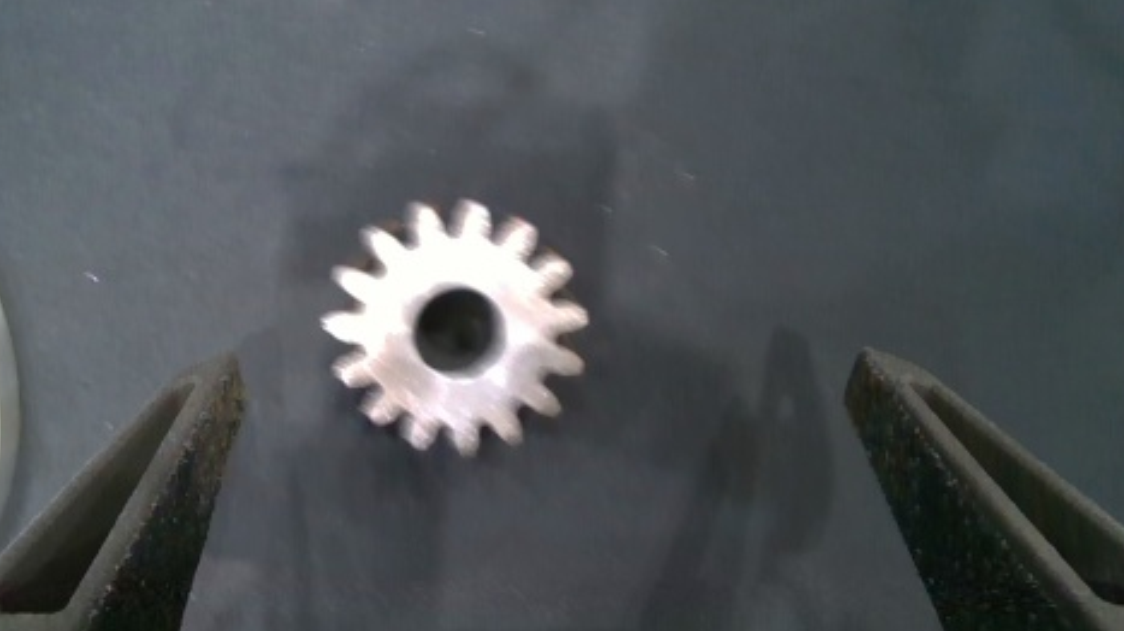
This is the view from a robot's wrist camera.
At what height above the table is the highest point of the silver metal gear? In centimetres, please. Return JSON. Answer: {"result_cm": 2.4}
